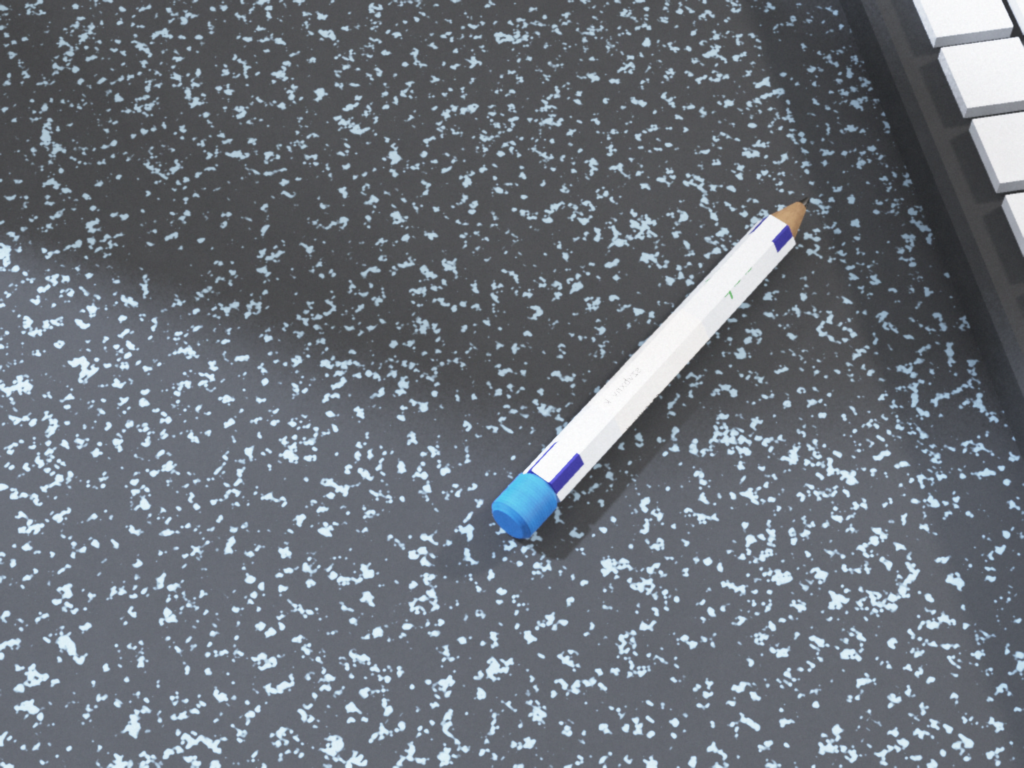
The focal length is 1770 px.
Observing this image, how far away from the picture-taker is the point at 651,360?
32.0cm

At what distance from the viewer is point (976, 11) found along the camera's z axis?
1.167 ft

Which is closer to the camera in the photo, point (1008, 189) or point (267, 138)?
point (1008, 189)

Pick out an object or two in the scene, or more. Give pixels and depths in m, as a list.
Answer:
- pencil (645, 374): 0.318 m

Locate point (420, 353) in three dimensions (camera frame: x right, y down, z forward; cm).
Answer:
(-1.7, -0.6, 33.0)

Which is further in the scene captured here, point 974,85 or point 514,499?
point 974,85

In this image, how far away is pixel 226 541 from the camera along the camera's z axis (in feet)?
1.012

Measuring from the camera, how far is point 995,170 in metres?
0.333

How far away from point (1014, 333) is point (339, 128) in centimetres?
13.9

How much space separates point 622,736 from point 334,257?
11.1cm

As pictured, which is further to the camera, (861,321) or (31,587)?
(861,321)

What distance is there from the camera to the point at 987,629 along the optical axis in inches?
11.82

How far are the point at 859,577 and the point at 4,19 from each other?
0.213 m

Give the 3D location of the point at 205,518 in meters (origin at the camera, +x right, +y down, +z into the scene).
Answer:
(-0.054, 0.024, 0.311)

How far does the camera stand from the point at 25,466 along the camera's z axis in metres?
0.316

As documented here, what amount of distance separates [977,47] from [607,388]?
0.106 metres

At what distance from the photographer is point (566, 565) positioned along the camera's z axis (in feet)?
1.005

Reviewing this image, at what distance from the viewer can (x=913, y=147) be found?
0.347 meters
